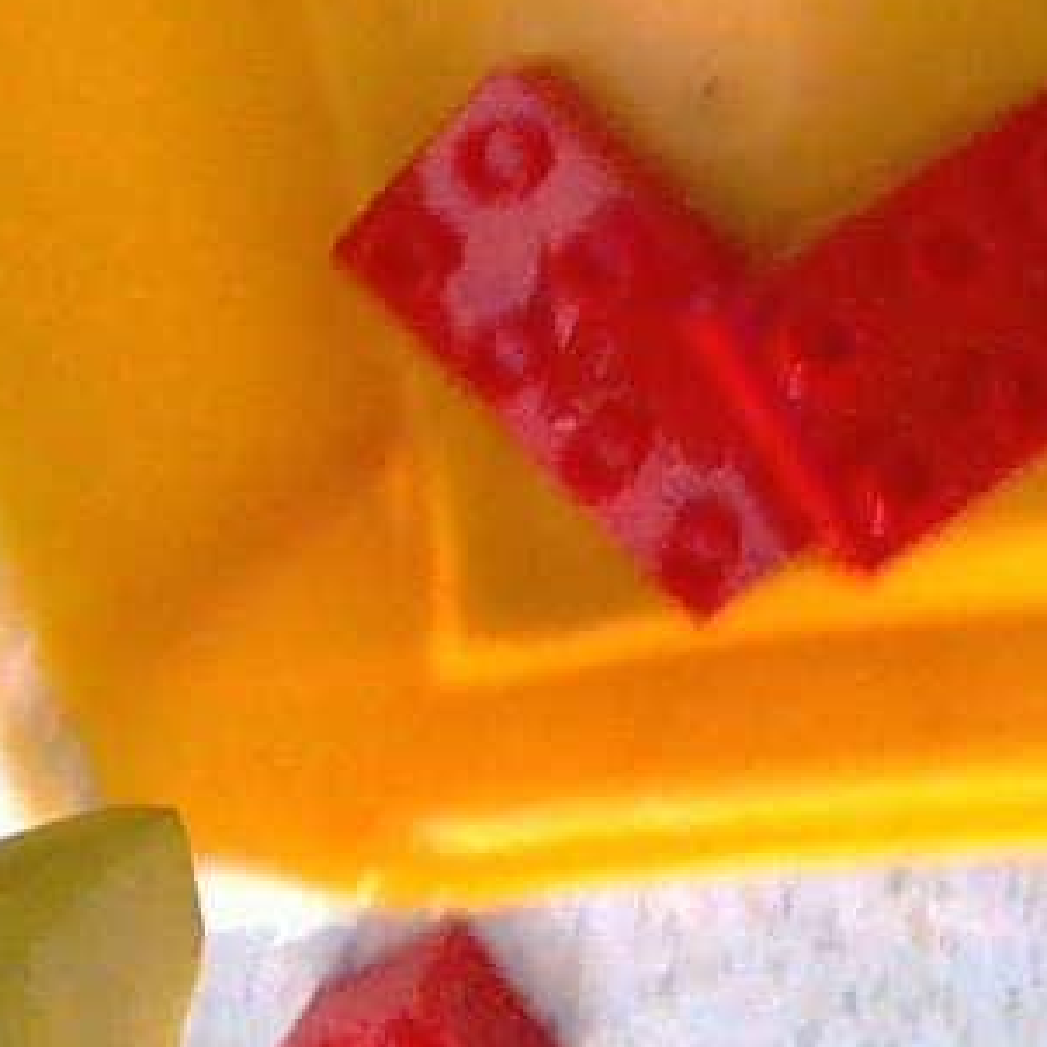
Query: If the gripper drifted off the red lego at 532,247 and ended up over the small red plastic brick at 948,334, which way did it drift, right or left?
Result: right
Query: If you removed whichever of the red lego at 532,247 or the small red plastic brick at 948,334 is further left in the image, which would remain?
Result: the small red plastic brick
